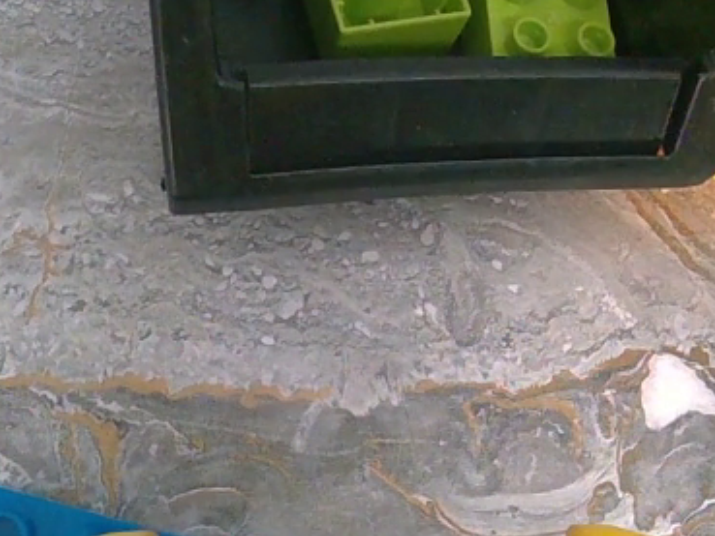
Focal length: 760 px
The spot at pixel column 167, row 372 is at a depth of 0.162 m.
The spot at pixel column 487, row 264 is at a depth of 0.186 m.
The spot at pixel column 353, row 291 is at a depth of 0.177 m.
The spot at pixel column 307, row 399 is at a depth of 0.167 m.
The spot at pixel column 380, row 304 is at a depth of 0.177 m.
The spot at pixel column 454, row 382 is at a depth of 0.175 m.
